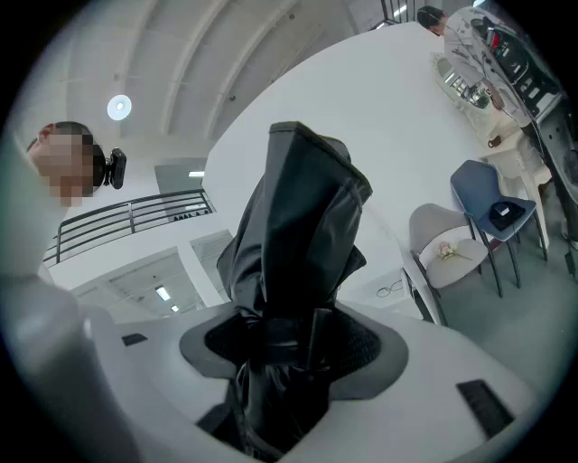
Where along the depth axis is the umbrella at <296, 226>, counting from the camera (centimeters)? 7.1 centimeters or so.
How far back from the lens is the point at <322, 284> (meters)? Maybe 0.081 meters.
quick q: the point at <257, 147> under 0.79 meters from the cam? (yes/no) No.
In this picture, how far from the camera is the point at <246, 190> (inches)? Around 75.1 inches.
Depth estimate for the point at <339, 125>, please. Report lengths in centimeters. 103.6 centimeters.
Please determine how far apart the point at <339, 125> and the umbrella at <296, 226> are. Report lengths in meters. approx 1.451 meters
